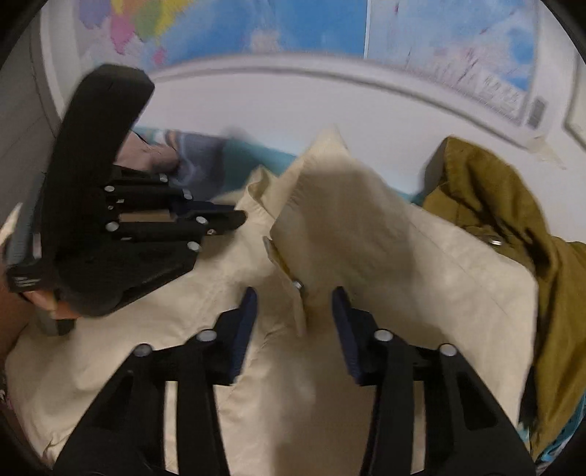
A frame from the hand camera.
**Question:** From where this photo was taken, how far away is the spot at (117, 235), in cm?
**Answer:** 8 centimetres.

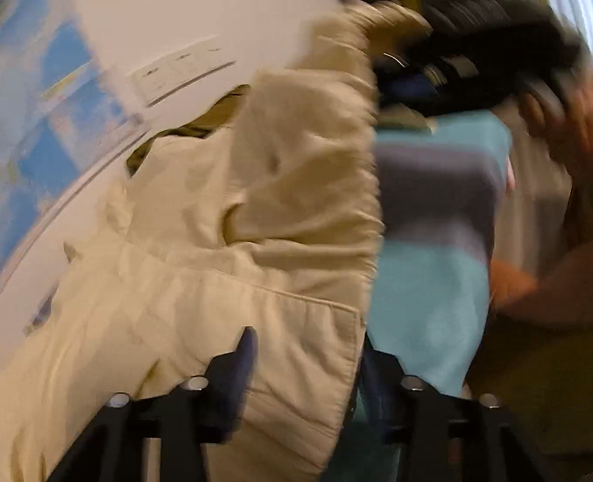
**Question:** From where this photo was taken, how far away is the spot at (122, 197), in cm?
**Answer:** 37 centimetres.

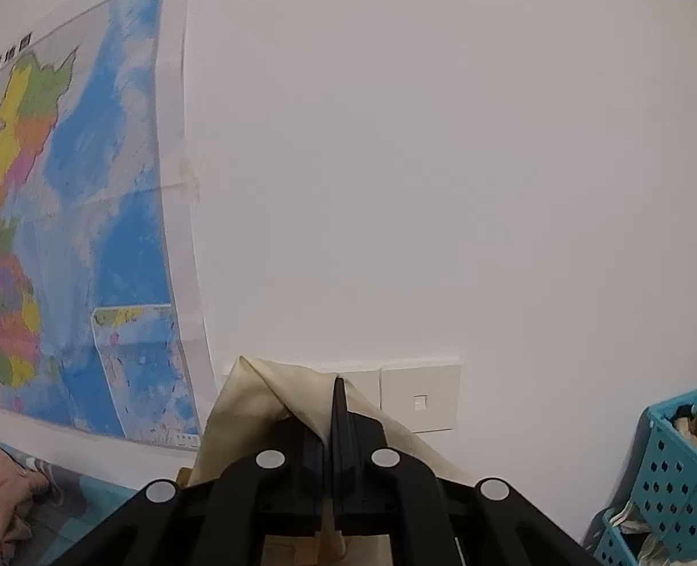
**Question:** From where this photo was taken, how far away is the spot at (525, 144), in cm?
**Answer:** 30 centimetres.

